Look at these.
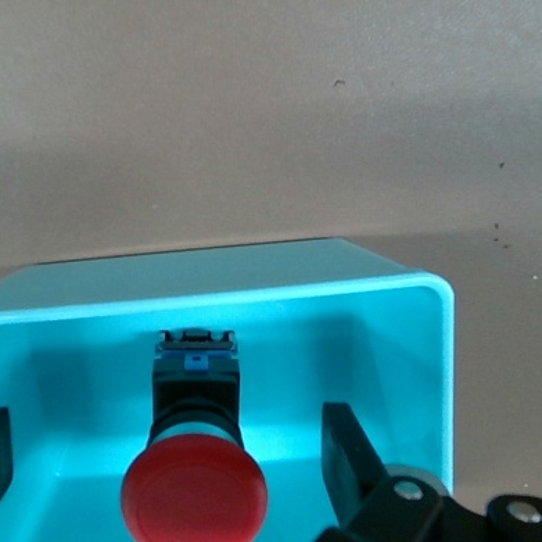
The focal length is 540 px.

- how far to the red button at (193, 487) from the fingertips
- around 32 mm
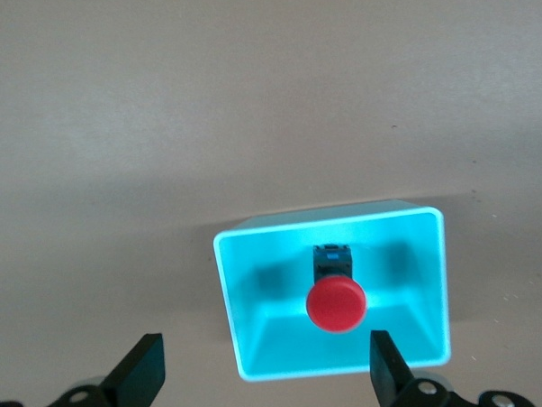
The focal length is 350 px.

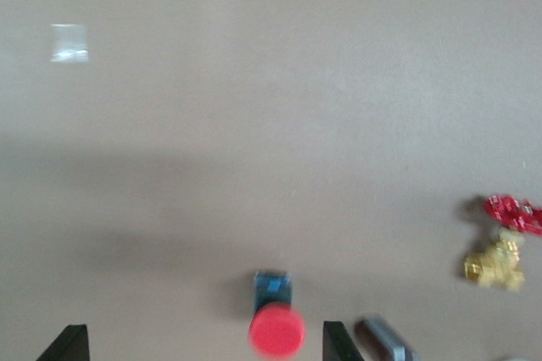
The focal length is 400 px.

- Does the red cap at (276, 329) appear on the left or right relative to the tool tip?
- right
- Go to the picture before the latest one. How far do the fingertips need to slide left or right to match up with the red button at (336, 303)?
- 38 mm right
